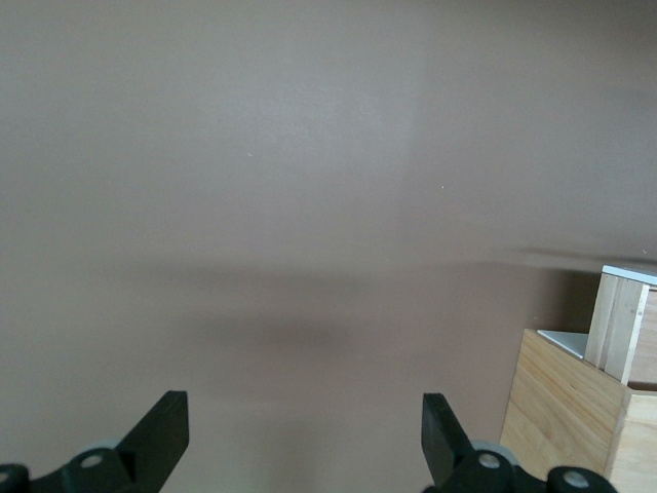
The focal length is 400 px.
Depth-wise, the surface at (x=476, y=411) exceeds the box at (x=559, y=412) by 12.3 cm.
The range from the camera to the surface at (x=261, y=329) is 59.6 cm.
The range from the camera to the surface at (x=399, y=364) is 63.1 cm.
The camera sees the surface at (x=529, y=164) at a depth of 59.2 cm.
